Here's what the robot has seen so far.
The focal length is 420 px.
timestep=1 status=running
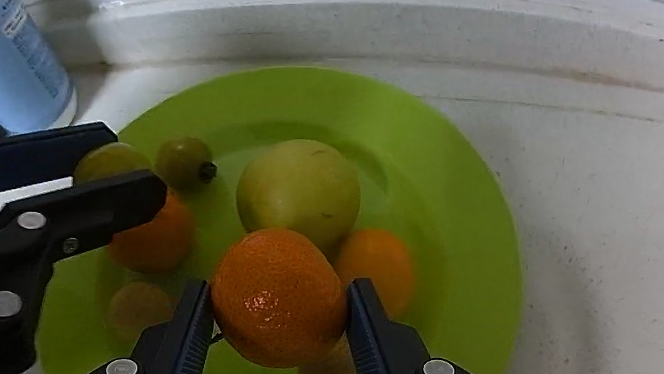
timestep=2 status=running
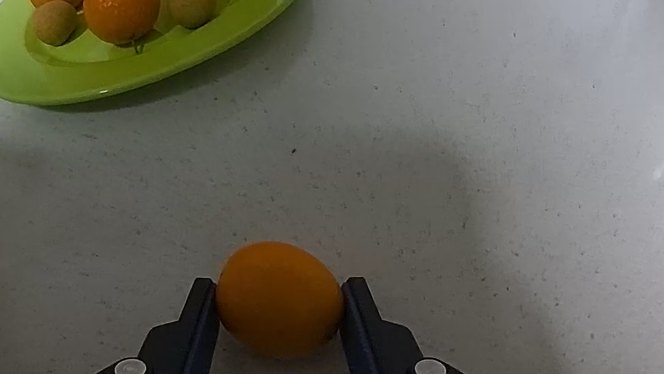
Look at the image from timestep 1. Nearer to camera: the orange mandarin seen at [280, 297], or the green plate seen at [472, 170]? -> The orange mandarin is closer.
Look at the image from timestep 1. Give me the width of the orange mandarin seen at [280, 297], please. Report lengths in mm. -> 36 millimetres
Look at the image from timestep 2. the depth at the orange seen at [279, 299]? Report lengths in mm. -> Maybe 104 millimetres.
